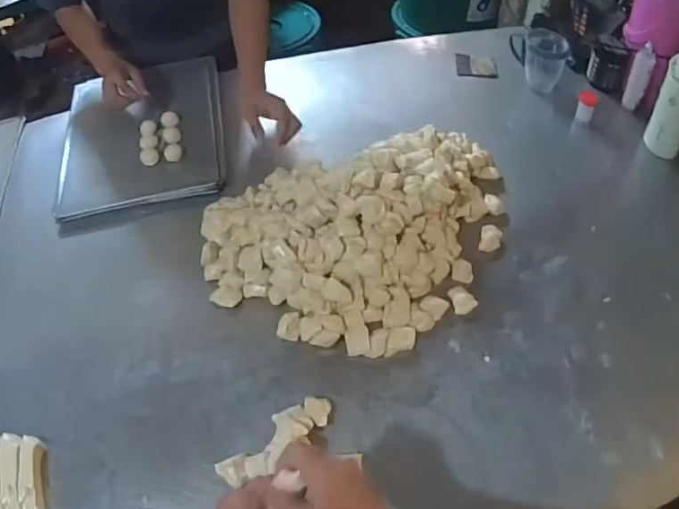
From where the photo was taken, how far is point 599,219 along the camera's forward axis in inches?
39.49

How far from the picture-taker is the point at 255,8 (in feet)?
3.500

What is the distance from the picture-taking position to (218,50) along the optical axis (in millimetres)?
1198

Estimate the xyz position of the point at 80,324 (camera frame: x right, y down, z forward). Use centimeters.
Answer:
(-43.9, 12.2, 86.6)

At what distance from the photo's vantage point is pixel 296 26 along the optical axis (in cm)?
190.4

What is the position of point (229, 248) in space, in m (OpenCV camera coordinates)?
(-0.183, -0.010, 0.906)

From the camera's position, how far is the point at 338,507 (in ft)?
1.590

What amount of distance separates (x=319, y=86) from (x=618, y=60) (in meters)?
0.734

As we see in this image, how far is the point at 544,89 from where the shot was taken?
1.222 meters

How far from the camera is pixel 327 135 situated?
1126 millimetres

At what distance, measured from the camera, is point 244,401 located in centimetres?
78.6

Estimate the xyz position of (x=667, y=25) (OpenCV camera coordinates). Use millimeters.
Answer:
(763, -501, 1009)

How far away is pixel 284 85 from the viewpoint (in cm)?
119.3
